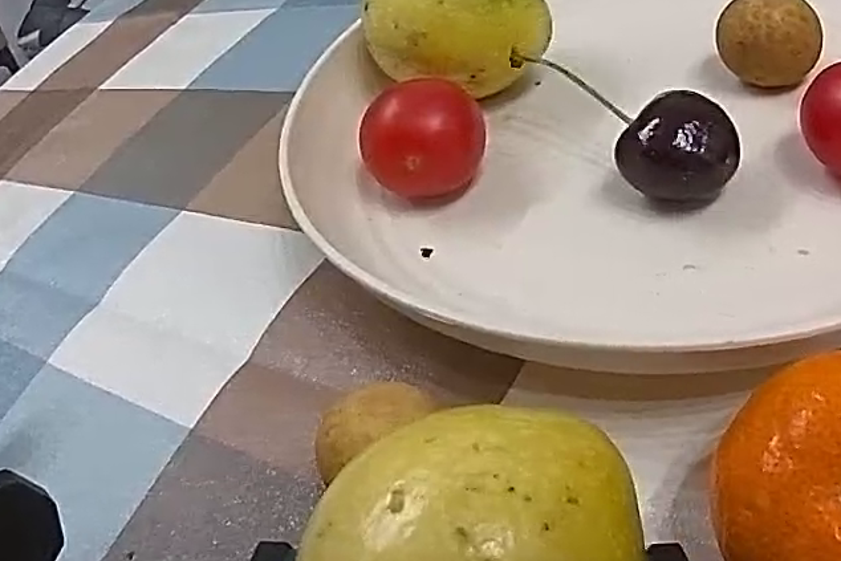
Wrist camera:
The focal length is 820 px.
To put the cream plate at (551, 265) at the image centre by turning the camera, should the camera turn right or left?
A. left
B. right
B
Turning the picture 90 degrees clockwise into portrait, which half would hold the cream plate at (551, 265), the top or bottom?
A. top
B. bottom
B
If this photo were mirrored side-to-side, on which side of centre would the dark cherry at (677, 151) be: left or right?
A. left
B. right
A
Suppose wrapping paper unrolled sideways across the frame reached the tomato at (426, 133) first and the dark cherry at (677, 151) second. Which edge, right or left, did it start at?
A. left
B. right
A
